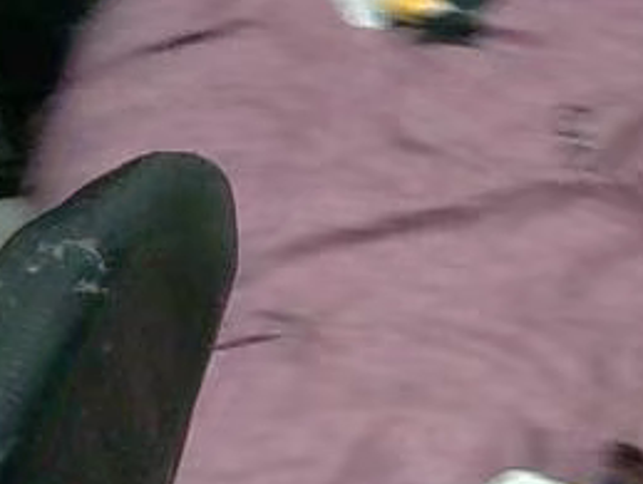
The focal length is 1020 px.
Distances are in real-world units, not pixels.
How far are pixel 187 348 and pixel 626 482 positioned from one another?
0.382 m

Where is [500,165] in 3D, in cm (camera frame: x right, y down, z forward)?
(11.4, -4.9, 64.1)

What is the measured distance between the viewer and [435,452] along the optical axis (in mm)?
481

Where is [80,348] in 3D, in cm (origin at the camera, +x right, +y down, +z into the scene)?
(-1.5, 0.7, 7.0)

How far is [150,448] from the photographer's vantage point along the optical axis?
8.5 centimetres

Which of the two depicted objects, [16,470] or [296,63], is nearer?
[16,470]

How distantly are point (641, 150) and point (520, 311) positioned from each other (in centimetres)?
17.0

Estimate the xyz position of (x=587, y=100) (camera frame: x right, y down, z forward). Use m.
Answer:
(0.185, -0.098, 0.685)

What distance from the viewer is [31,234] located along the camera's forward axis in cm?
8.1

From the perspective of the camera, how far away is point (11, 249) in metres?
0.079

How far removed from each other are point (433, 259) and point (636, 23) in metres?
0.312

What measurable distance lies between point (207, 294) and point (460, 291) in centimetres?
47.2

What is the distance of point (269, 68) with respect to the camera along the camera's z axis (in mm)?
753

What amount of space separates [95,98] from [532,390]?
1.346 ft

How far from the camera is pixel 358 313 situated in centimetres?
55.4

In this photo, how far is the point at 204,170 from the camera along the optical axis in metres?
0.098

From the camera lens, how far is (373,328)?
54.4cm

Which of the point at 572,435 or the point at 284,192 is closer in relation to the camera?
the point at 572,435

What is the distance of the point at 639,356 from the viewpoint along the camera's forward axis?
20.58 inches

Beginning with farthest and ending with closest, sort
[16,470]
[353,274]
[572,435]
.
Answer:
[353,274], [572,435], [16,470]

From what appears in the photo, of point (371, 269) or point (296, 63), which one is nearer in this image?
point (371, 269)

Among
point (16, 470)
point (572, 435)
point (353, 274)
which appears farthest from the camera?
point (353, 274)

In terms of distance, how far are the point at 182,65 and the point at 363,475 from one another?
392 mm
